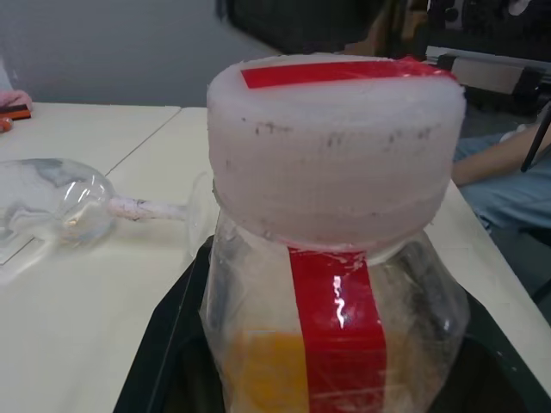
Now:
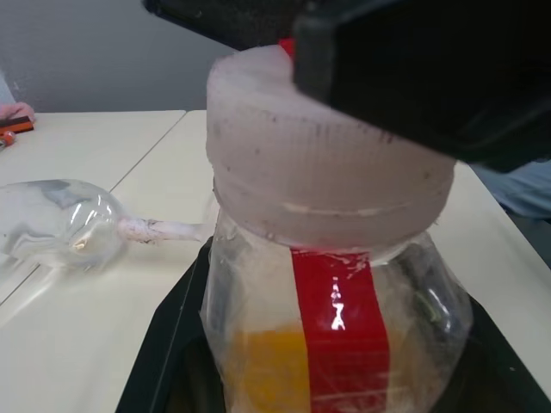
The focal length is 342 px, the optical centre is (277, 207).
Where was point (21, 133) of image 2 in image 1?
[18, 120]
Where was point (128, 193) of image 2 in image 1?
[121, 179]
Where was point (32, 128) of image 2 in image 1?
[29, 116]
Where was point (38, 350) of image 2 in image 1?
[29, 313]
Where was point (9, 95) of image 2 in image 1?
[7, 83]
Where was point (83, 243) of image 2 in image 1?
[75, 221]
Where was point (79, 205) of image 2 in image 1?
[73, 183]
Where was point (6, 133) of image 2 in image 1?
[4, 120]
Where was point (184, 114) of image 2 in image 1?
[180, 109]
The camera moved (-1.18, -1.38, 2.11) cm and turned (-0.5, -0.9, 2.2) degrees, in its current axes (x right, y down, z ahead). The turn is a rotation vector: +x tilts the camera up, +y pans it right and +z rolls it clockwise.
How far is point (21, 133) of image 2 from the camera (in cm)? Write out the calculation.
Match in image 1: (18, 120)
Lens distortion: small
Corrected for the turn = (18, 120) rotated by (0.5, 0.9, -2.2) degrees = (23, 128)
Parallax in y = 128 - 133 = -5 px, too small to triangulate
Estimated depth ≈ 56.4 cm
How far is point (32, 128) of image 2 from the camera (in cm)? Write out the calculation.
Match in image 1: (29, 116)
Lens distortion: small
Corrected for the turn = (29, 116) rotated by (0.5, 0.9, -2.2) degrees = (33, 123)
Parallax in y = 123 - 128 = -5 px, too small to triangulate
Estimated depth ≈ 57.5 cm
